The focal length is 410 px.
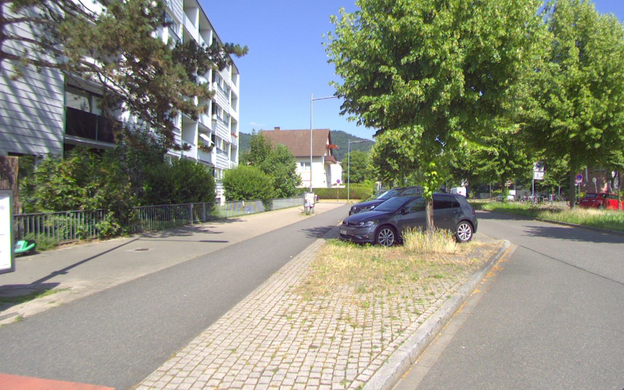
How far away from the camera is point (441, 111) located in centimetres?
825

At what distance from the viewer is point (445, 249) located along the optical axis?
9.02 metres

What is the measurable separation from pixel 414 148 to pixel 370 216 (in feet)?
8.28

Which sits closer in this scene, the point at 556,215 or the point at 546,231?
the point at 546,231

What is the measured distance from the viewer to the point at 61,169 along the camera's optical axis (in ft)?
32.8

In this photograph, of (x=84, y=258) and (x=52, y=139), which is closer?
(x=84, y=258)

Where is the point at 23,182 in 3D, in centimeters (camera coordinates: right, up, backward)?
(-712, 29, -1001)

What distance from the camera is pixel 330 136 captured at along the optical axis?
7113 cm

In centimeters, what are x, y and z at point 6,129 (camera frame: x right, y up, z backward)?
(-1070, 221, -1415)

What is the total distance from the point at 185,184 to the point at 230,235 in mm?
5366

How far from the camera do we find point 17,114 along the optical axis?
14.6 metres

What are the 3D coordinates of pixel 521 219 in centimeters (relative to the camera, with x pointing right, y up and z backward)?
(1014, -115, -1974)

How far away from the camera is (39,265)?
7.04 m

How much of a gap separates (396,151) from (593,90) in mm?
8621

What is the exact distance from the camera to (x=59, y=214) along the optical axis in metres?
9.94

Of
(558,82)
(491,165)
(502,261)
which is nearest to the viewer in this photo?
(502,261)

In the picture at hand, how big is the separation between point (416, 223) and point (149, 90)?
305 inches

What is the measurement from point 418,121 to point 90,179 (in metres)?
8.59

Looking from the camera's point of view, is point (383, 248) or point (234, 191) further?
point (234, 191)

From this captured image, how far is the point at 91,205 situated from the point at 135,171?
296 inches

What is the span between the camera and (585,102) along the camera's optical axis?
16.9 m

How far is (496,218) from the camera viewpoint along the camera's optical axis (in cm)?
2134

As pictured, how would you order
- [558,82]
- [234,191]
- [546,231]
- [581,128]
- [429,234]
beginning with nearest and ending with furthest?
[429,234] < [546,231] < [581,128] < [558,82] < [234,191]
